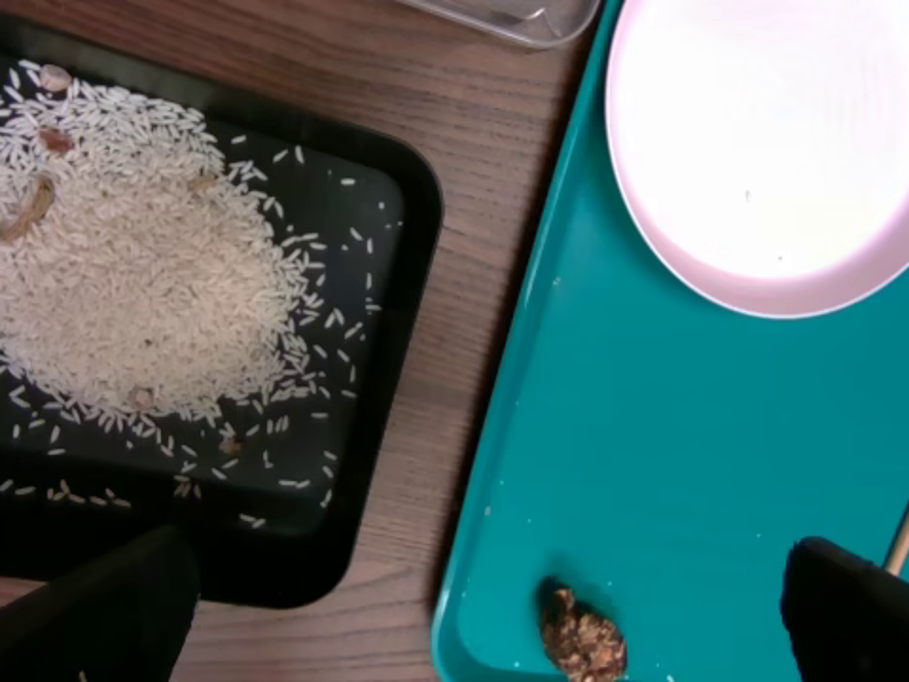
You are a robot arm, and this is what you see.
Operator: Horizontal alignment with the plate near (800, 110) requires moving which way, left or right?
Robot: right
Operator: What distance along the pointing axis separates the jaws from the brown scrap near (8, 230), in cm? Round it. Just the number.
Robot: 15
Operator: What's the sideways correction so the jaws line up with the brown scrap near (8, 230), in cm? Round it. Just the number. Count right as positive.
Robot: -18
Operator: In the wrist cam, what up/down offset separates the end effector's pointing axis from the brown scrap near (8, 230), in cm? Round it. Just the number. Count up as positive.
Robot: +1
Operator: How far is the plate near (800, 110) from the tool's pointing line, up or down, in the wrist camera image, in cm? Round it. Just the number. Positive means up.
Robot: +4
